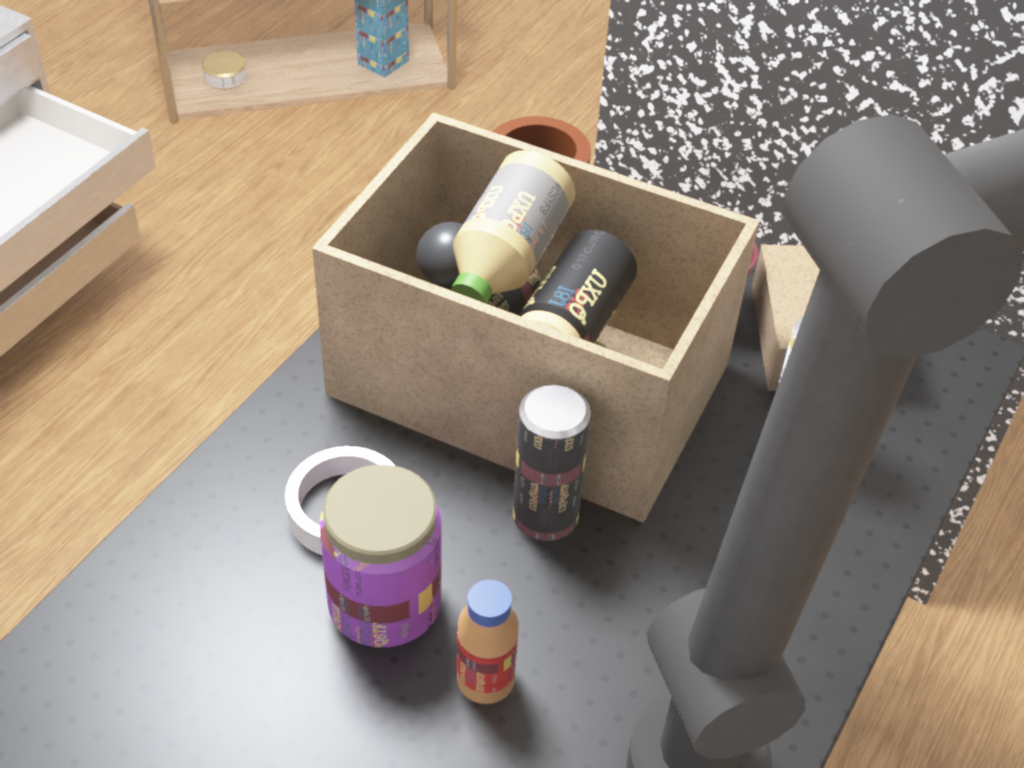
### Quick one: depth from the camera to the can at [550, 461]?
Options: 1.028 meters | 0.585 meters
1.028 meters

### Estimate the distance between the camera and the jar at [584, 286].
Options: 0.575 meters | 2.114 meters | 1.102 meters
1.102 meters

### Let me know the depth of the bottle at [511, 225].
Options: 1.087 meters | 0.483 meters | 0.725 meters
1.087 meters

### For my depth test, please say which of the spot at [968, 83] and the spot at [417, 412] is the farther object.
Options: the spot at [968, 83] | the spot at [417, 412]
the spot at [968, 83]

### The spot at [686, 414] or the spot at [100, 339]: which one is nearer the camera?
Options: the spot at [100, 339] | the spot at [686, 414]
the spot at [686, 414]

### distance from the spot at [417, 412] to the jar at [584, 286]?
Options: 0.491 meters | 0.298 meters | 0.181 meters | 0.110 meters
0.181 meters

